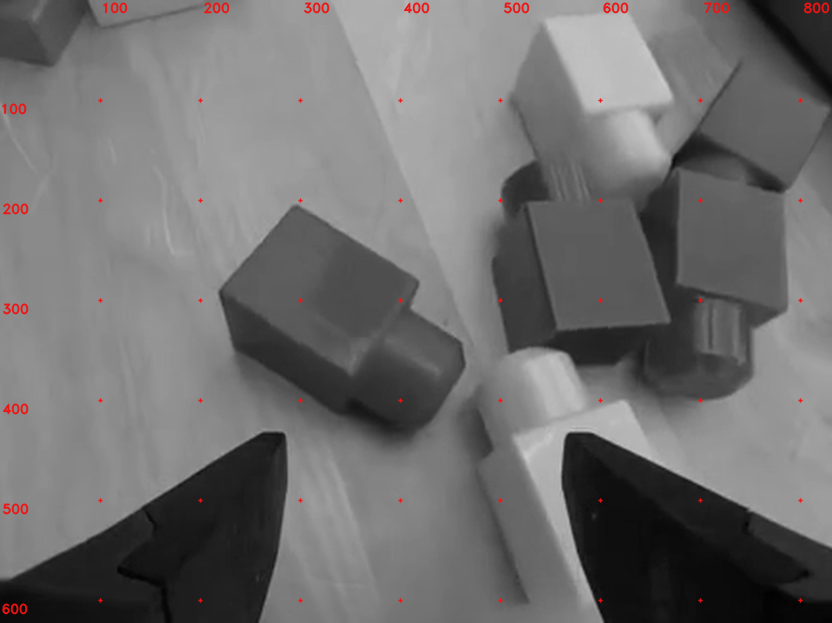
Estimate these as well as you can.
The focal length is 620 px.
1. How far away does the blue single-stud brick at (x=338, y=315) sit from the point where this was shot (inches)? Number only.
5.8
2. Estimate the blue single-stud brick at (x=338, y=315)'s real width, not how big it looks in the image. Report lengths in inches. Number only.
1.6
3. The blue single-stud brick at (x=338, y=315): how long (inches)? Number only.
2.3
